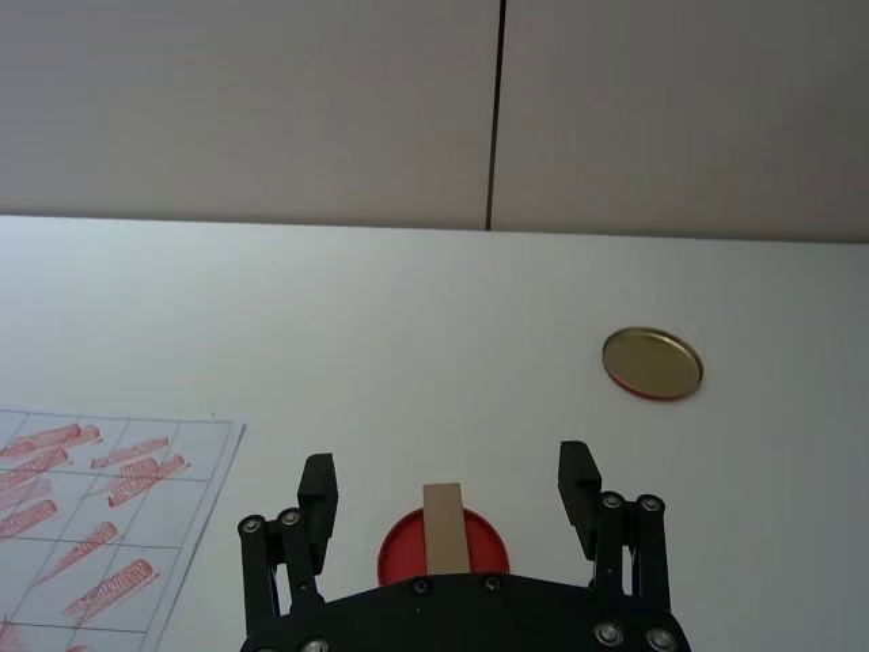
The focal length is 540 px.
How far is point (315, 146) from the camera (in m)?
0.427
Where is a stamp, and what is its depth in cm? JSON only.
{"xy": [443, 523], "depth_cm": 23.7}
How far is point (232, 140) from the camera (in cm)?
43.0
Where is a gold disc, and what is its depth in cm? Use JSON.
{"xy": [652, 363], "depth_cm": 34.7}
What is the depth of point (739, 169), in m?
0.409
